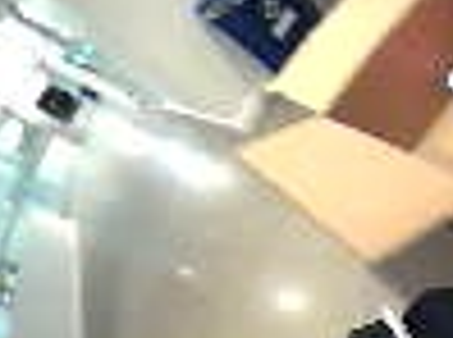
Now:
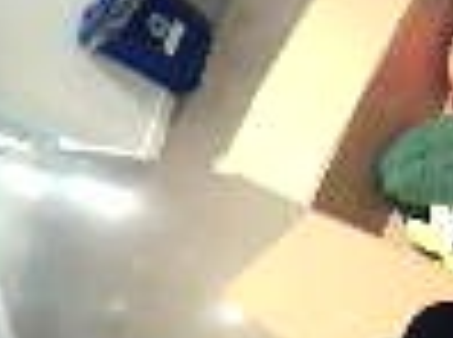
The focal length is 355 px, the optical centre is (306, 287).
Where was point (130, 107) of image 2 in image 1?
[234, 80]
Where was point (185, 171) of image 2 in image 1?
hidden
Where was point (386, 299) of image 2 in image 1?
[352, 165]
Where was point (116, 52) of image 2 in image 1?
[229, 27]
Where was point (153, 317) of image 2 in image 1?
[211, 274]
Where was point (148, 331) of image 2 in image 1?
[204, 285]
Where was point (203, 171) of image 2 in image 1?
hidden
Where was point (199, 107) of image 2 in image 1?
hidden
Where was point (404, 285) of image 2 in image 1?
[371, 160]
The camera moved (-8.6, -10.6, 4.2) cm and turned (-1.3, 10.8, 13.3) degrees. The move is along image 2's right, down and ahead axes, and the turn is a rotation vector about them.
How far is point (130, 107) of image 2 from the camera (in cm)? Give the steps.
In image 1: (234, 80)
Lens distortion: too large to triangulate
Depth ≈ 169.9 cm
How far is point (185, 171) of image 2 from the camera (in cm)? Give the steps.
In image 1: hidden, so can't triangulate
Depth ≈ 172.7 cm
